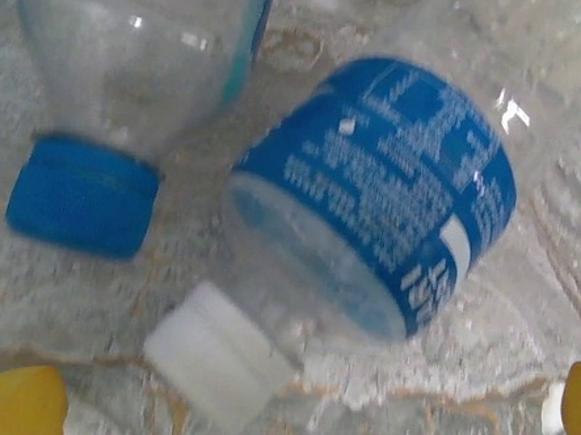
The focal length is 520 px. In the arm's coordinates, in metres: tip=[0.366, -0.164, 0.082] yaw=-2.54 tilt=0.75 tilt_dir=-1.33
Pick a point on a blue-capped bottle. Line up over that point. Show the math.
Blue-capped bottle: at (140, 30)
Going straight down, the gripper lands at: (284, 384)
Error right in the image: about -0.035 m
Error up in the image: about 0.075 m
Image right, in the arm's axes = (cos(yaw), sin(yaw)) = (cos(-2.54), sin(-2.54)) = (-0.824, -0.566)
Image up, in the arm's axes = (-sin(yaw), cos(yaw)) = (0.566, -0.824)
Move = error right * image right + error up * image up = -0.035 * (-0.824, -0.566) + 0.075 * (0.566, -0.824) = (0.071, -0.042) m
Goal = tip + move = (0.366, -0.164) + (0.071, -0.042) = (0.437, -0.206) m
Length of the move = sqrt(0.071^2 + (-0.042)^2) = 0.082 m
Lined up to begin with (within 0.02 m)? 0.082 >= 0.02, so no
